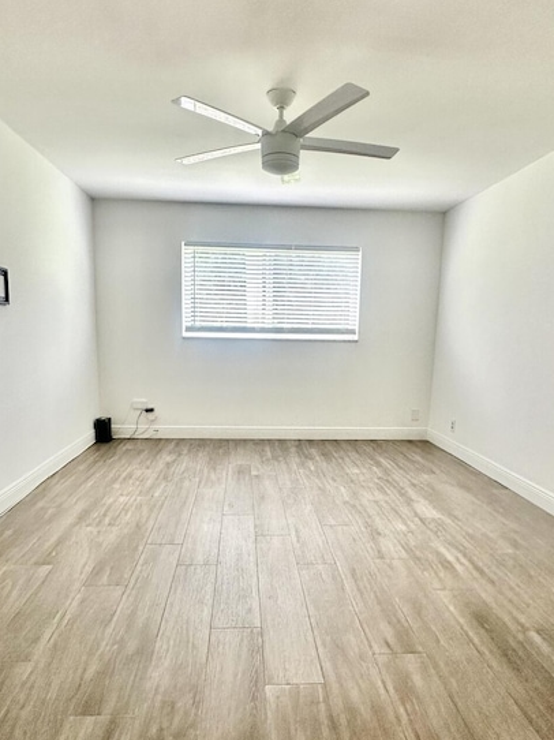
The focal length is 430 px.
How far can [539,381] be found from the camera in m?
3.14

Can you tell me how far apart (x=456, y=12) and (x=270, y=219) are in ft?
9.54

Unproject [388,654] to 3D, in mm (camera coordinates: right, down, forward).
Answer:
(413, 1066, 1541)

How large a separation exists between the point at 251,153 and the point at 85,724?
3254mm

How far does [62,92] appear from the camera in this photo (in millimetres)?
2454

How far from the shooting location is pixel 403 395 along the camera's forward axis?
193 inches

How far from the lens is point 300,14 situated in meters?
1.84

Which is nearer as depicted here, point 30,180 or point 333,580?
point 333,580

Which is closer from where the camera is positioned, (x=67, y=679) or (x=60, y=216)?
(x=67, y=679)

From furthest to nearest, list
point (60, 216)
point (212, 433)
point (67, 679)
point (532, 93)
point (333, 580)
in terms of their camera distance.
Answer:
point (212, 433), point (60, 216), point (532, 93), point (333, 580), point (67, 679)

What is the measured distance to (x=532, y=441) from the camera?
318cm

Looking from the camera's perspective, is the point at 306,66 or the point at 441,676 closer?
the point at 441,676

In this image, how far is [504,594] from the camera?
1942mm

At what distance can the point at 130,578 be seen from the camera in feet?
6.54

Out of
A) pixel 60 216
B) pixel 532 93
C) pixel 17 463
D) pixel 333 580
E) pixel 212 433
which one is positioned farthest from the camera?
pixel 212 433

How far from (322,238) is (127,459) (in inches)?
118

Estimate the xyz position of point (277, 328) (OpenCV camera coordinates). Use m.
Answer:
(0.00, -0.42, 4.74)

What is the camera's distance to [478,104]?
2523 mm

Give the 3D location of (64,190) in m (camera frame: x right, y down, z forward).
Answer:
(-1.82, -1.51, 3.81)

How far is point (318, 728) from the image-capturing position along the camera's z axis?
1225mm

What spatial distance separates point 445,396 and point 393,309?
1.09 m

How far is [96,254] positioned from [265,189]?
1.87m

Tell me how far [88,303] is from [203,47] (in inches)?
113
